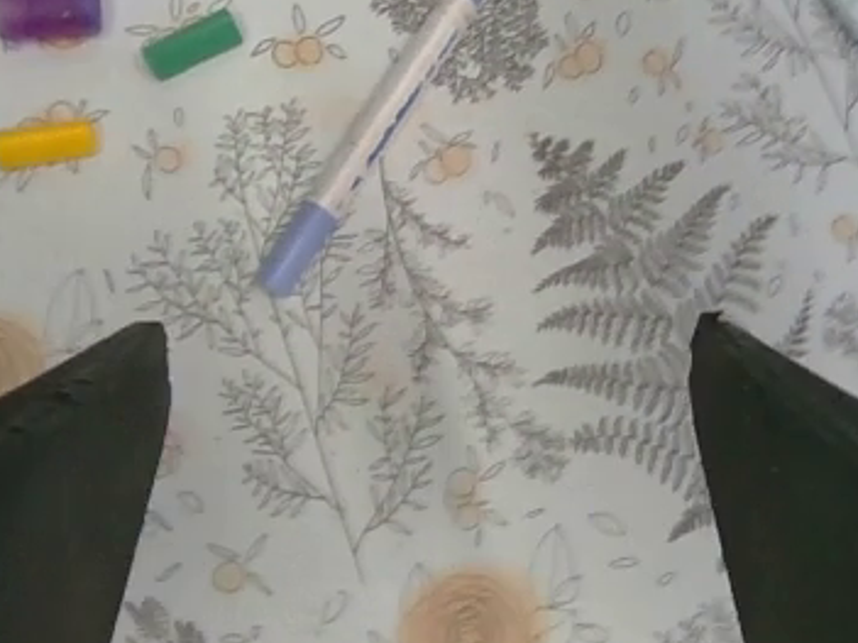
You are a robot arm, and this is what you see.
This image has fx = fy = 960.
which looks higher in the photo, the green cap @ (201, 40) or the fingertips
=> the green cap @ (201, 40)
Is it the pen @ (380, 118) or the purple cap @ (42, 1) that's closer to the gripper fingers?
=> the pen
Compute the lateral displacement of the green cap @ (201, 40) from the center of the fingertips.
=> left 3.0 inches
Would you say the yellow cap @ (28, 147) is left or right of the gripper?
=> left
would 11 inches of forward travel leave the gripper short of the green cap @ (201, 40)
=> no
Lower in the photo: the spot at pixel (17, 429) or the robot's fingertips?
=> the spot at pixel (17, 429)
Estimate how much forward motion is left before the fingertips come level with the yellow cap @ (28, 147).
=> 5.0 inches
